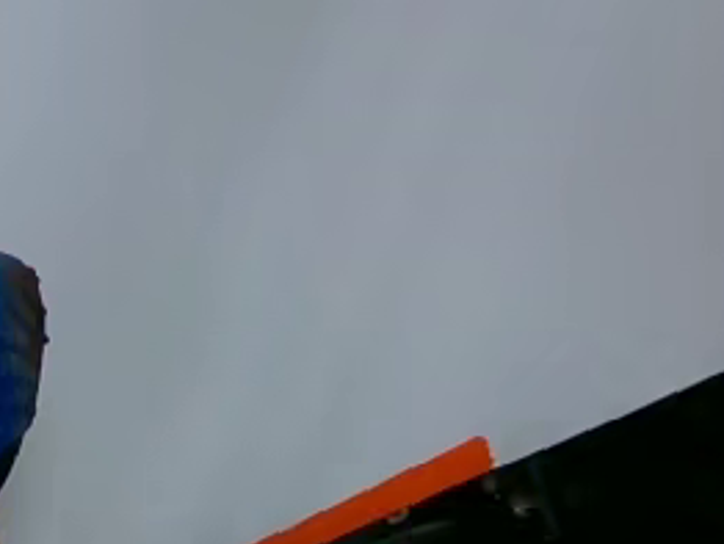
How far away from the viewer does point column 20, row 299 sit, in millimetres?
114 millimetres.
Estimate depth: point column 642, row 244. Give it in millimetres.
186 millimetres.
Let me check the distance from point column 554, row 437 to point column 642, row 244. Give it in millimetres.
36 millimetres.
What depth would a depth sensor at the camera report for point column 554, row 437, in millimetres?
186 millimetres.
How far is point column 667, row 133 from me, looking through this camera, in millimetres?
185 millimetres.
Point column 703, row 205 is how far from the camera, in millimetres?
188 millimetres.
dist point column 703, row 205 to point column 20, row 299, in millimetres?
121 millimetres.
